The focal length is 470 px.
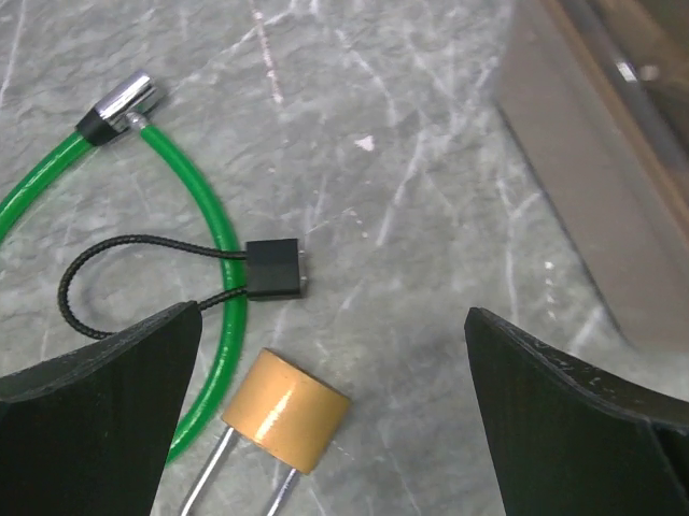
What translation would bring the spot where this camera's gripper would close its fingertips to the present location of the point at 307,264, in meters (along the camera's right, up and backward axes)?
(-0.019, 0.014, -0.135)

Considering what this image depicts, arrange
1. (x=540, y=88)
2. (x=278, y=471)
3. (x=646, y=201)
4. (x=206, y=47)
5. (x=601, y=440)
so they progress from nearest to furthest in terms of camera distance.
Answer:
(x=601, y=440) → (x=646, y=201) → (x=540, y=88) → (x=278, y=471) → (x=206, y=47)

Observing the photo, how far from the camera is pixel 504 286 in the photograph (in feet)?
0.898

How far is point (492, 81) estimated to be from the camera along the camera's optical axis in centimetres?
30.9

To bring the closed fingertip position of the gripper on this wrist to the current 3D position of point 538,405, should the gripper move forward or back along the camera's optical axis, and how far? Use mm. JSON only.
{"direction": "back", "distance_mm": 59}

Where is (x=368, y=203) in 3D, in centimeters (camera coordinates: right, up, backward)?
(1.5, 3.4, -29.2)

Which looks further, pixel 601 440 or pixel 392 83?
pixel 392 83

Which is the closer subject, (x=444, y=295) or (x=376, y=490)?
(x=376, y=490)

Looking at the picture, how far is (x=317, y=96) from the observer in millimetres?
313

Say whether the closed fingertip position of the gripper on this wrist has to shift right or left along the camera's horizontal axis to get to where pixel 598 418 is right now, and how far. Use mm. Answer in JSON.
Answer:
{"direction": "right", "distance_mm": 43}

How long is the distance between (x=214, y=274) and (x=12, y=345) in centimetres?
13.0

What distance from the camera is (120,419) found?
0.100 m

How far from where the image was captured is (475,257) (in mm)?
279

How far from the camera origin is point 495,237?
0.924 feet

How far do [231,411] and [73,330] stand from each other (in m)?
0.116

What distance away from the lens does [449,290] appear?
0.275m

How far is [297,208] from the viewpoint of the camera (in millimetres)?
294

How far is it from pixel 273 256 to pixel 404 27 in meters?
0.188

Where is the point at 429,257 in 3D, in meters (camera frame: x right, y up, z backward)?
(0.051, 0.000, -0.281)

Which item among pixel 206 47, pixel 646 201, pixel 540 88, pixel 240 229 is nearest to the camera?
pixel 646 201

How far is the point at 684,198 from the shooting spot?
165mm

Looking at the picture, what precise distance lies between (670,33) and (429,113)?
0.156 meters

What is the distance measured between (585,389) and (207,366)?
23.1 cm

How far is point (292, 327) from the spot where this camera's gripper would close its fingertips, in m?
0.131

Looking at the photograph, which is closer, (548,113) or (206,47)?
(548,113)

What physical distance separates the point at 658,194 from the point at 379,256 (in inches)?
5.86

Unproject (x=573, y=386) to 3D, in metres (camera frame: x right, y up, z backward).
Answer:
(0.041, -0.023, -0.083)
